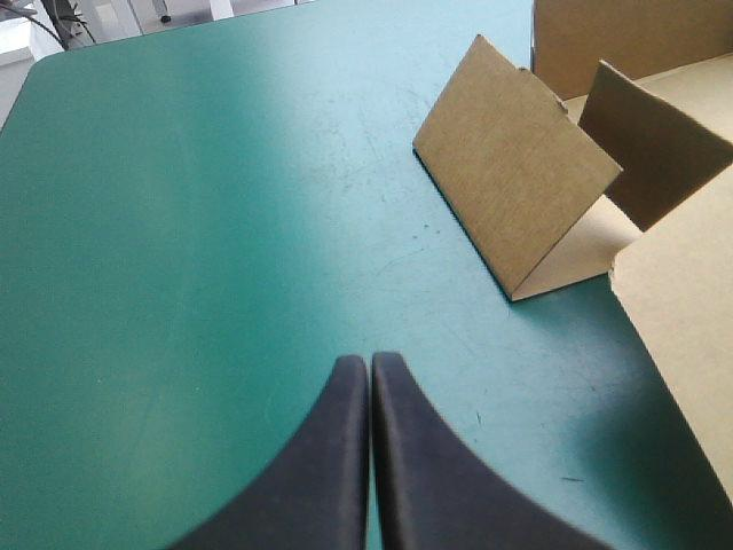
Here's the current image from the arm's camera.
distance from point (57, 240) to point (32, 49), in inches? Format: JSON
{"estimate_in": 39}
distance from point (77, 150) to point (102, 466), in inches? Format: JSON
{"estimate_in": 13}
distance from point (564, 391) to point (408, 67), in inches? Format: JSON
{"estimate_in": 14}
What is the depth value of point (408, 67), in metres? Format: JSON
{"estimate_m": 0.56}
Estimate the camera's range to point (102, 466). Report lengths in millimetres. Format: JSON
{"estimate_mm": 310}
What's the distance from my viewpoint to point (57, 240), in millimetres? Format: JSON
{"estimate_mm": 447}
